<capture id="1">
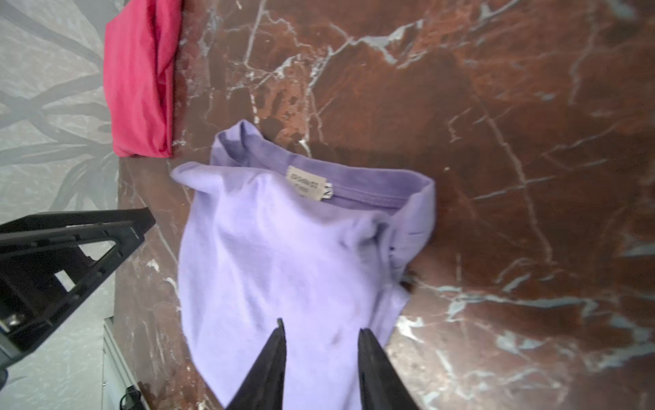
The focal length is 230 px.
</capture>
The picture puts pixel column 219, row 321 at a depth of 18.5 centimeters.
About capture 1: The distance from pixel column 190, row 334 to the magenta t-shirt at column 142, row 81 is 31.8 centimeters.
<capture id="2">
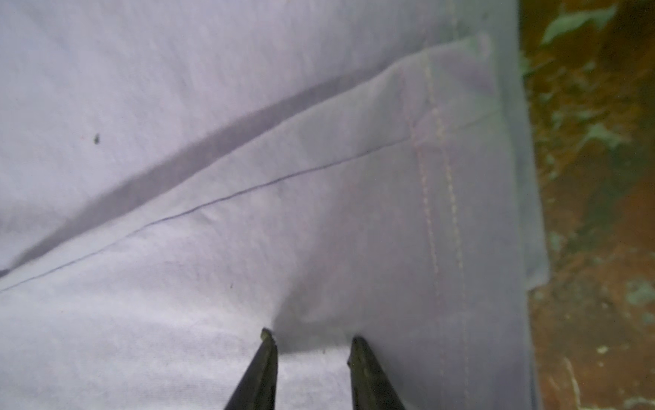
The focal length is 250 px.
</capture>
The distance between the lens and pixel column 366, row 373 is 7.5 centimeters.
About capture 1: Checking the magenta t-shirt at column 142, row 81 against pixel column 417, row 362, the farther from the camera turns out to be the magenta t-shirt at column 142, row 81.
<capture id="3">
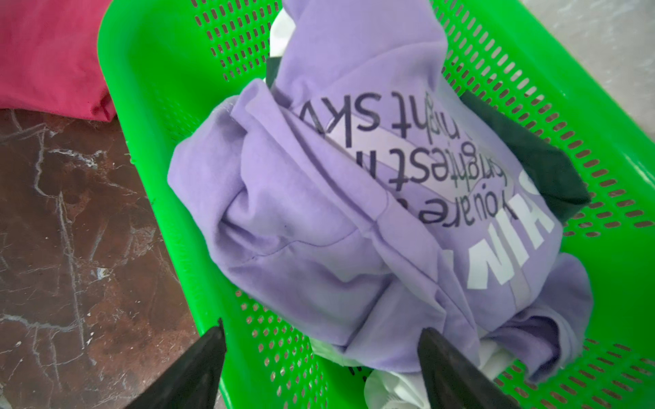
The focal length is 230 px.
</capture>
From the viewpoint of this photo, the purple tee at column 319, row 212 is 9.6 centimeters away.
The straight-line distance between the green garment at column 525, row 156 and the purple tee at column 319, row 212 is 17.6 centimeters.
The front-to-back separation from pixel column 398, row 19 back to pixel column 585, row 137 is 5.1 centimeters.
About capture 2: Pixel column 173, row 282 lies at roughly 9.5 centimeters from the camera.
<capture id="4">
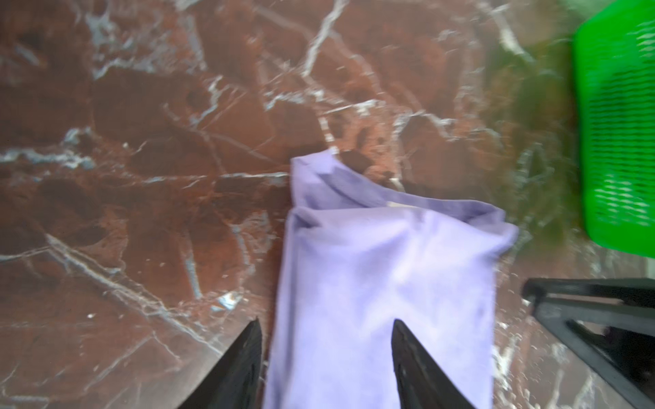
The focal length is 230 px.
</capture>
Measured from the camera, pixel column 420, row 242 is 17.0 centimeters away.
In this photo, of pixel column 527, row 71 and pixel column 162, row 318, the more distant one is pixel column 527, row 71.
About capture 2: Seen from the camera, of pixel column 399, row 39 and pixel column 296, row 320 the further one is pixel column 296, row 320.
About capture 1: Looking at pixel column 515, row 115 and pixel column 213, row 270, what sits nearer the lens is pixel column 515, row 115.
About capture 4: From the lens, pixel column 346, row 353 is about 16.1 centimeters away.
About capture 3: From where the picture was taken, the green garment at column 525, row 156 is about 17.3 centimeters away.
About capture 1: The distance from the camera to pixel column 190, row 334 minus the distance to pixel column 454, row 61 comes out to 8.6 centimeters.
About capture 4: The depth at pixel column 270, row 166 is 15.7 centimeters.
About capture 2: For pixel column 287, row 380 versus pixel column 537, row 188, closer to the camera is pixel column 537, row 188.
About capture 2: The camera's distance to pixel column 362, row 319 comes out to 9.3 centimeters.
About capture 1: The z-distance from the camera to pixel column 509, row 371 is 10.6 centimeters.
